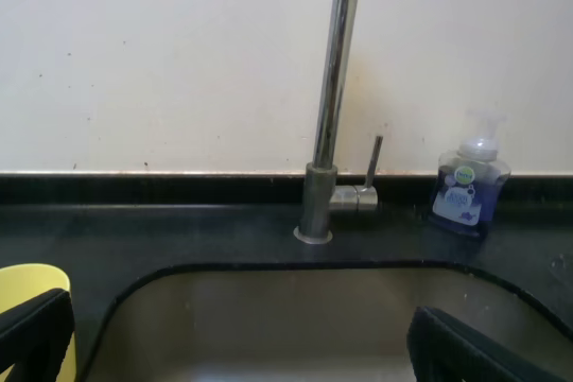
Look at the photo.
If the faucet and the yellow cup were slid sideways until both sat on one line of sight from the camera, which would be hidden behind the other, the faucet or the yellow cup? the faucet
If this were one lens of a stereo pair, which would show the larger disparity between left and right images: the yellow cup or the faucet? the yellow cup
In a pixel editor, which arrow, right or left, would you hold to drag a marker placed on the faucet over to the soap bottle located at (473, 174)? right
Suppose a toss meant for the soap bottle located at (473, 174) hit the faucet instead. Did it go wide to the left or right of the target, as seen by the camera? left
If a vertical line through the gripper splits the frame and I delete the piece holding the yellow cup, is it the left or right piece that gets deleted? left
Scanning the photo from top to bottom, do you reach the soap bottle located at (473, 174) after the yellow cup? no
